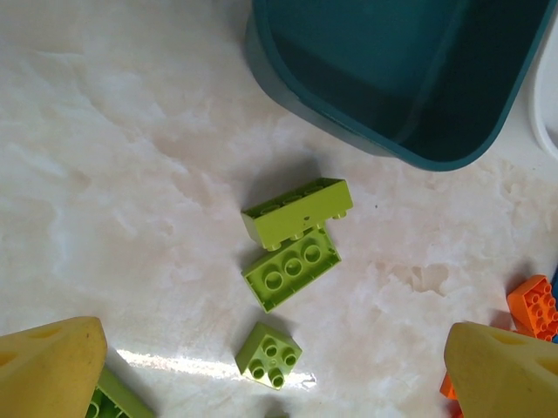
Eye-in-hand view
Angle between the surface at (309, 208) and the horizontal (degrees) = 1
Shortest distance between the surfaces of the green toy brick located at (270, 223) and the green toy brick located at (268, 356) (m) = 0.057
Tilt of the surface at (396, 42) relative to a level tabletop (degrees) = 1
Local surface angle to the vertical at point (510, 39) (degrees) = 6
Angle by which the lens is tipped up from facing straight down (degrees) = 21
